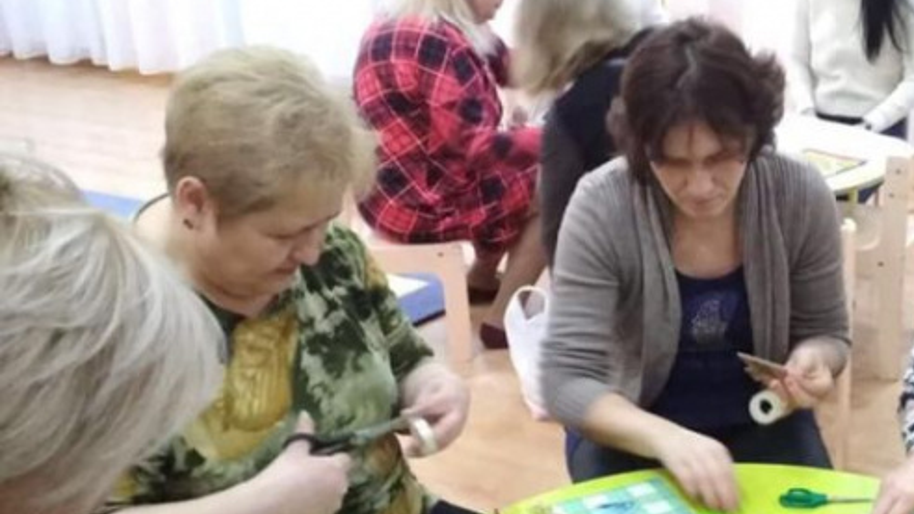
**Quick one: depth of the pair of scissors at (352, 436)? A rough figure will do.**
Roughly 6 feet from the viewpoint.

**Estimate the camera's range to the surface at (303, 225). A rough figure will do.**
That's 6 feet.

**Depth of the surface at (712, 316) minus depth of the surface at (65, 255)? A rough figure will do.**
Around 3 feet deeper.

**Give the depth of the surface at (8, 370) relative to the camera. A rough figure will do.**
That's 4 feet.

**How far does the pair of scissors at (352, 436) sit from the surface at (65, 255)? A rough figure will do.**
2 feet or so.

